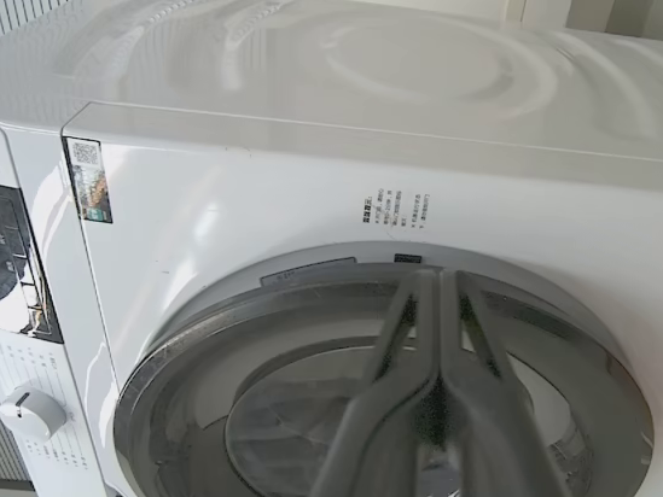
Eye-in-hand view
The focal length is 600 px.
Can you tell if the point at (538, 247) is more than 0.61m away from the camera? Nope.
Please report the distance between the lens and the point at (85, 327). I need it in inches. 20.2in.
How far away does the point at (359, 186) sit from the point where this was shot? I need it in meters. 0.414m.
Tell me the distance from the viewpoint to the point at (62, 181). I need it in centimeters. 44.3cm.
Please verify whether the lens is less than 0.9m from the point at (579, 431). Yep.
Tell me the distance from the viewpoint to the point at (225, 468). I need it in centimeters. 58.0cm.
